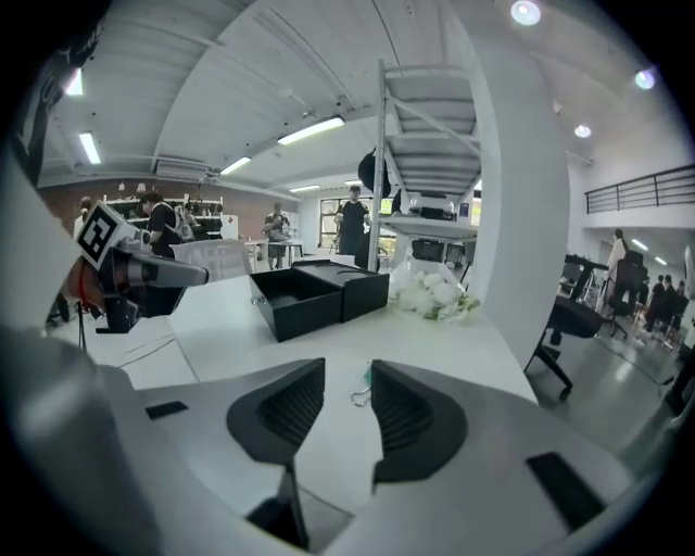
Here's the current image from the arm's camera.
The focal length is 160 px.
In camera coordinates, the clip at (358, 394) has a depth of 16 cm.
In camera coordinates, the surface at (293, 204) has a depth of 508 cm.
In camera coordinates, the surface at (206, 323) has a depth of 25 cm.
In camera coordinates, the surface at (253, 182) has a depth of 433 cm.
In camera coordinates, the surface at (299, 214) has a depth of 524 cm.
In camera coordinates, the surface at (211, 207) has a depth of 341 cm.
